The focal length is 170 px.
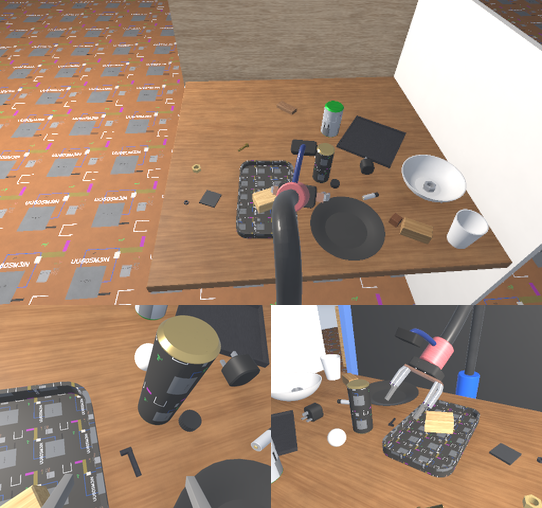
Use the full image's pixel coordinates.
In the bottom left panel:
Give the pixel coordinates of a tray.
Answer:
(39,450)

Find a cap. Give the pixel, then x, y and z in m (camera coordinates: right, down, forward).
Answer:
(189, 420), at (0.076, 0.020, 0.232)

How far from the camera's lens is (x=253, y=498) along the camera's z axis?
201 mm

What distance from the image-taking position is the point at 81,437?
21.5 cm

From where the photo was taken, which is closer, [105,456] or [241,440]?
[105,456]

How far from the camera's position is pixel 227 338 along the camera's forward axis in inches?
13.42

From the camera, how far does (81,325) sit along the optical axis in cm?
31.5

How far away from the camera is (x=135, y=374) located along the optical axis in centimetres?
27.5

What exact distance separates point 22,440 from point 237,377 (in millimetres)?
313

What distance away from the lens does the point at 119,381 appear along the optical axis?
10.45 inches

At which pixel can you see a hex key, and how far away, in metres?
(132, 460), 0.205 metres

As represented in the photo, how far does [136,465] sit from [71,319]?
0.957 feet

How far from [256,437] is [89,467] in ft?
0.790

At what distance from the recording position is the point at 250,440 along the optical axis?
243mm

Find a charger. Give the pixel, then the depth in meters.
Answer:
(239,369), 0.254 meters

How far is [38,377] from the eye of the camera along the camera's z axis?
0.829 ft

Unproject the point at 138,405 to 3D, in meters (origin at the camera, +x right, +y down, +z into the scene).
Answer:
(0.005, -0.002, 0.231)

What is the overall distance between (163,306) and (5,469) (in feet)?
1.167

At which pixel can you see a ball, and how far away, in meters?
(143,356), 0.247 meters

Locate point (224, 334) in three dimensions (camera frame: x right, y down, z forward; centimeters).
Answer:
(18.6, -14.9, 34.5)

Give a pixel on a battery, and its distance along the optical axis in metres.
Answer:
(266, 438), 0.230 metres
